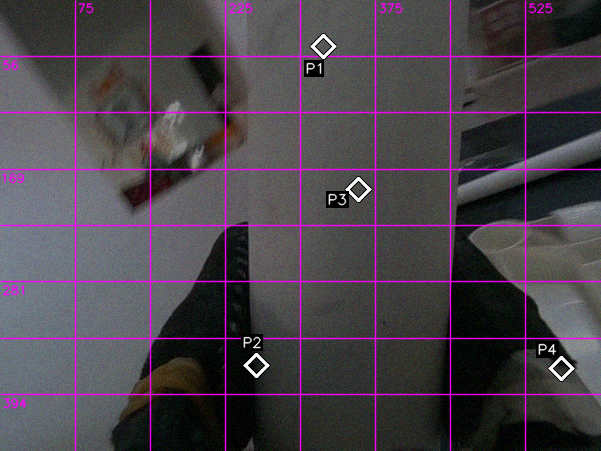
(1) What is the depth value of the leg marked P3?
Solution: 2.1 inches.
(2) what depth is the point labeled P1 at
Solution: 2.1 inches.
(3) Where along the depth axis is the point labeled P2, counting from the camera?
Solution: 2.5 inches.
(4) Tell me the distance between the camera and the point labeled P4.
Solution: 2.3 inches.
